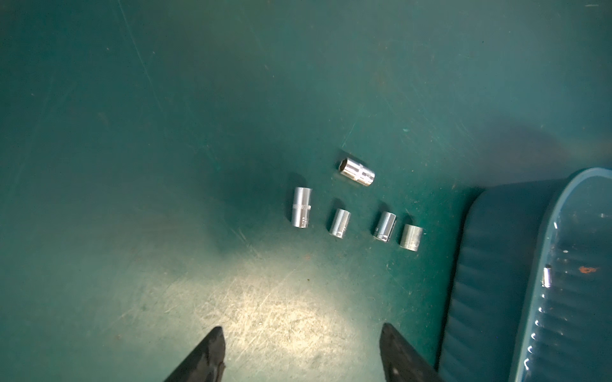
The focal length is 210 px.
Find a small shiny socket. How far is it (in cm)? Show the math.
Position in the image: (343, 215)
Endpoints: (335, 236), (344, 210)
Span in the image = √((344 − 335)² + (236 − 210)²) = 28 px
Actual span ≈ 1.9 cm
Depth = focal length × actual span / span in the image = 210 × 1.9 / 28 = 14.2 cm
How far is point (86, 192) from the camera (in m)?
0.12
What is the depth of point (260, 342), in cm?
15.3
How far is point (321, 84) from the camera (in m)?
0.15
